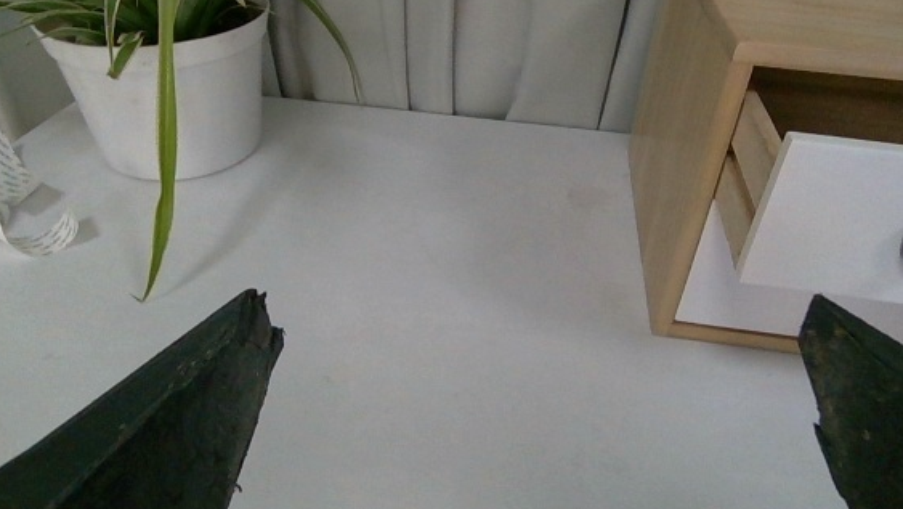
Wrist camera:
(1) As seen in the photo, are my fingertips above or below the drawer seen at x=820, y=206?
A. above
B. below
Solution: B. below
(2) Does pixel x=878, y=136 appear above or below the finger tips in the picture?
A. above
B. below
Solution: A. above
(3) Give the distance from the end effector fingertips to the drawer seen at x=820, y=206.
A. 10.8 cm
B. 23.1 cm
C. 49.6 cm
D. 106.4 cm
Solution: B. 23.1 cm
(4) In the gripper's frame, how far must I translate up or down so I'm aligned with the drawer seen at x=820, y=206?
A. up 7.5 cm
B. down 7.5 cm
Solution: B. down 7.5 cm
